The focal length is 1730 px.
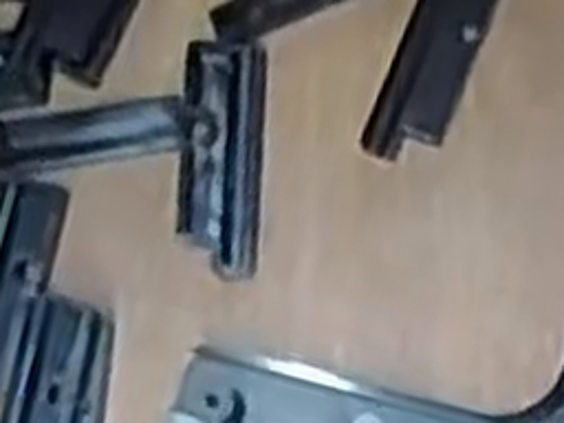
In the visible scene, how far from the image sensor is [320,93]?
0.27 metres

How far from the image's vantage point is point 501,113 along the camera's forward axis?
10.42 inches

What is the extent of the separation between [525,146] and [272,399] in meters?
0.06

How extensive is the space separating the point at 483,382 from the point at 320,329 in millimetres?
26

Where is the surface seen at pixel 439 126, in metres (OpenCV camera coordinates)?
(0.024, -0.013, 0.265)

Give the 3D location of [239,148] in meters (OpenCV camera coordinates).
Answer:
(-0.006, -0.010, 0.266)

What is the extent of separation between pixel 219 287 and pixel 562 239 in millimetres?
52

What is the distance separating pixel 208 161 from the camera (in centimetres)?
26.6

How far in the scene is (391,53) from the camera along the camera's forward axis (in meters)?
0.27

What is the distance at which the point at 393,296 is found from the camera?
261 mm

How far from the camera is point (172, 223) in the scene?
0.27m

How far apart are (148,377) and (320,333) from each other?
0.086 feet

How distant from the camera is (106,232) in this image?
0.876 ft

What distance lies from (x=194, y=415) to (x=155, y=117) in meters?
0.05

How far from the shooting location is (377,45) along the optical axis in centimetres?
26.7

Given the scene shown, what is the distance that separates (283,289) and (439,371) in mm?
27

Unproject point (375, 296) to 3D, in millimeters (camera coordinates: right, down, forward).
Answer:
(14, 13, 261)

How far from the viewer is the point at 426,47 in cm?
26.7
